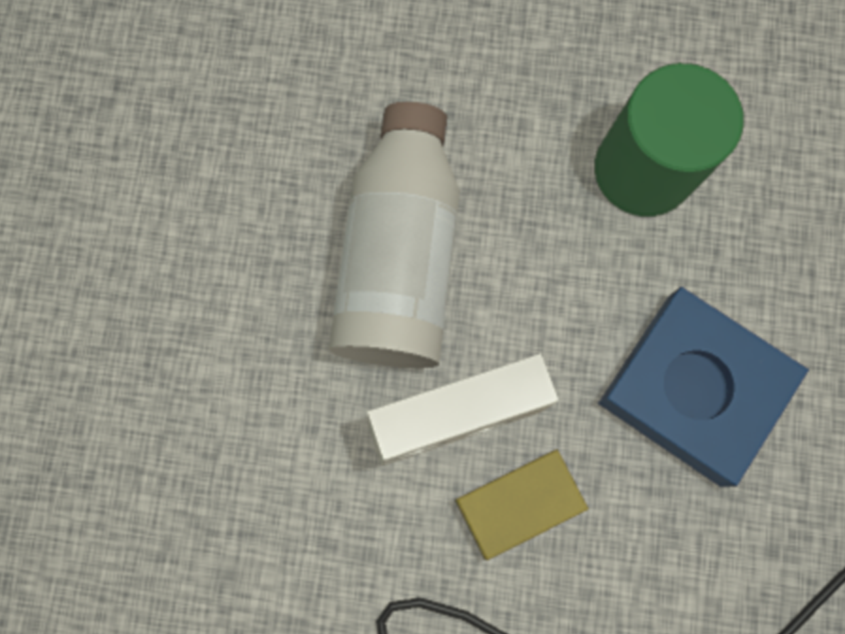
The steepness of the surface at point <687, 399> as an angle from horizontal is 0 deg.
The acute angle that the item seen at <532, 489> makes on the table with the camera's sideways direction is 27 deg.
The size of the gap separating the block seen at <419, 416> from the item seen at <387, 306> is 1.2 cm.
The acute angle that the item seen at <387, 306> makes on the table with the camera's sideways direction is 83 deg.
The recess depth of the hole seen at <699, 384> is 1.0 cm.
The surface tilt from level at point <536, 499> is 0 deg.
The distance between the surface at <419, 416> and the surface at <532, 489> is 6.7 cm.
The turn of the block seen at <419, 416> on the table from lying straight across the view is 19 deg.
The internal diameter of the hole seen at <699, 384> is 3.1 cm.
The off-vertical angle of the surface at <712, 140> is 90 deg.
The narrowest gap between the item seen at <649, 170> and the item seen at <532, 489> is 11.9 cm.
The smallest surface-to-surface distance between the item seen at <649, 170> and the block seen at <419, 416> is 9.0 cm.
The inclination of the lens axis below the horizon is 78 deg.
